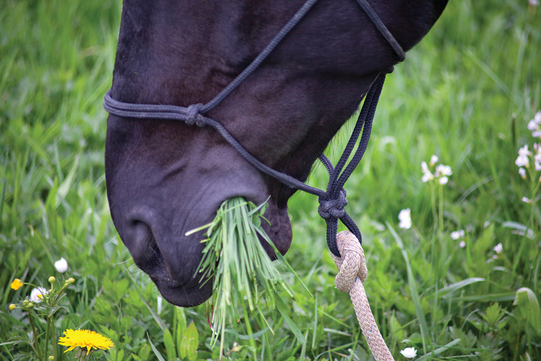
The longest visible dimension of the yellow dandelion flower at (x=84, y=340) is 0.05 meters.
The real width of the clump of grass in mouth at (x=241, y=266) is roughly 0.08 meters.
